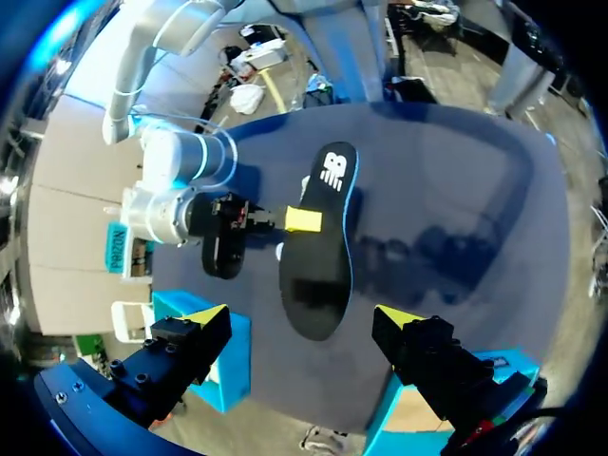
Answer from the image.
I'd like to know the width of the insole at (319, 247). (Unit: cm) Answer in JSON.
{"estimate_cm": 7.5}
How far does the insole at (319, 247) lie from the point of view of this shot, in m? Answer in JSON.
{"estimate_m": 0.225}
